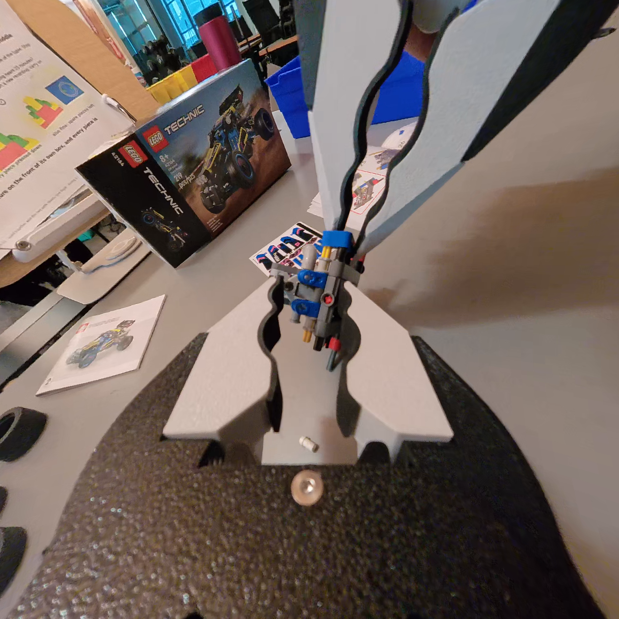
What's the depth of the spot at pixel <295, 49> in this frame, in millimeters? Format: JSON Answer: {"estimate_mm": 2664}
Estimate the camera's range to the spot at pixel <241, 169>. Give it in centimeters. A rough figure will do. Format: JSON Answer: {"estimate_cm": 37}
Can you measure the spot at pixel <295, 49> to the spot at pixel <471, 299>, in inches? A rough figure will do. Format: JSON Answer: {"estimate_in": 144}
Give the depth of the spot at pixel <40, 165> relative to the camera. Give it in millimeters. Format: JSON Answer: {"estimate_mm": 305}
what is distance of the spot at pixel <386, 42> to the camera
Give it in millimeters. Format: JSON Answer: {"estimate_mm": 85}
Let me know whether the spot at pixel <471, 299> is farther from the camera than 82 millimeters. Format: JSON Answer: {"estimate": true}
